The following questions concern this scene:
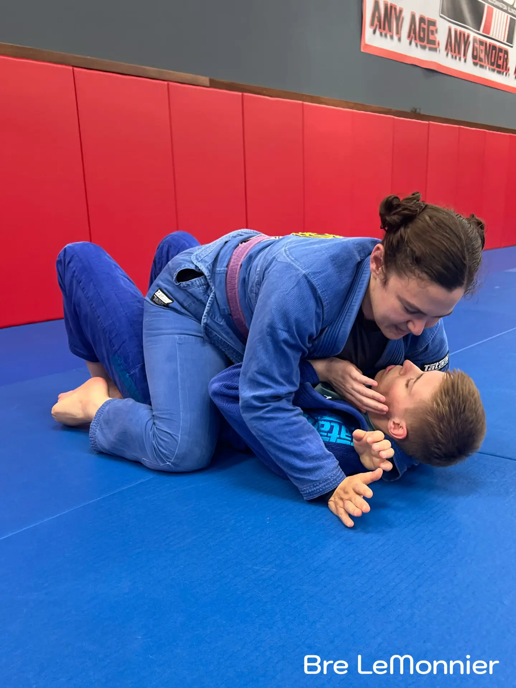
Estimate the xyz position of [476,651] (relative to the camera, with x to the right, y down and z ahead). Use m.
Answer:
(0.30, 0.42, 0.75)

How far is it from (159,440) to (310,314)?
0.48 m

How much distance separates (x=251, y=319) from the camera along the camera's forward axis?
1209mm

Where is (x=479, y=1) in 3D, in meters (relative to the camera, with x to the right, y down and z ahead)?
(2.20, -3.39, 5.44)

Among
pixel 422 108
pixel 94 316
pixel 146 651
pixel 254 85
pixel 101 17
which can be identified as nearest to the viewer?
pixel 146 651

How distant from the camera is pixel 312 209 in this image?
405 cm

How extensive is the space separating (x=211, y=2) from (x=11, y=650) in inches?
142

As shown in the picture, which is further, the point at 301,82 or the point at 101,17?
the point at 301,82

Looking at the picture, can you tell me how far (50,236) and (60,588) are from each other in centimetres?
217

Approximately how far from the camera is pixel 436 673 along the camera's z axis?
717 mm

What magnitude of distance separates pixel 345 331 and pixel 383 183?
3884 mm

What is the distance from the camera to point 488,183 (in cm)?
581

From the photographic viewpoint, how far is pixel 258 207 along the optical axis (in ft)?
12.0

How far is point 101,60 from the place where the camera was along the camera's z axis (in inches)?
108

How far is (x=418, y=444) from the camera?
107 cm

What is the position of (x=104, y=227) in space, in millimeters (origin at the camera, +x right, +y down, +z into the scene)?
(-806, -614, 2883)

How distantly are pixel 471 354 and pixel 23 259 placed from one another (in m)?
2.06

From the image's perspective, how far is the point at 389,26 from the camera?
461cm

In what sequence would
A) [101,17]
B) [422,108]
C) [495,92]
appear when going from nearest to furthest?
[101,17] → [422,108] → [495,92]

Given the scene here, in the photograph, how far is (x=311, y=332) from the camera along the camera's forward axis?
1039mm

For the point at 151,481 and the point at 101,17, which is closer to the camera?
the point at 151,481

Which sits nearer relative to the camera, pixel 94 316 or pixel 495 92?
pixel 94 316

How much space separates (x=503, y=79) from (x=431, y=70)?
60.5 inches
